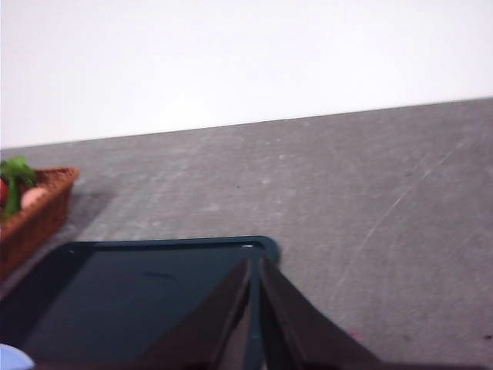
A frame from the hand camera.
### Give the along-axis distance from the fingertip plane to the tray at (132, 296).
160 mm

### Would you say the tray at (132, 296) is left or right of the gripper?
Left

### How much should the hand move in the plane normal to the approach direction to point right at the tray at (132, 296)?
112 mm left; 142 mm down

